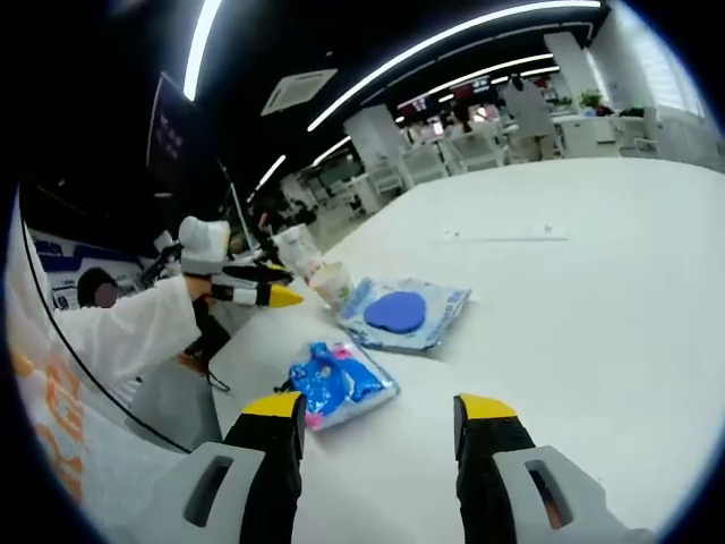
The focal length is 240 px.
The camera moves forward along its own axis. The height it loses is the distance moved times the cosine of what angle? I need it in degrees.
around 68°
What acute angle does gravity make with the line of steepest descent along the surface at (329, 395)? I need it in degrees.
around 87°
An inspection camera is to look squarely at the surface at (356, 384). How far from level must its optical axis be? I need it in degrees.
around 64°
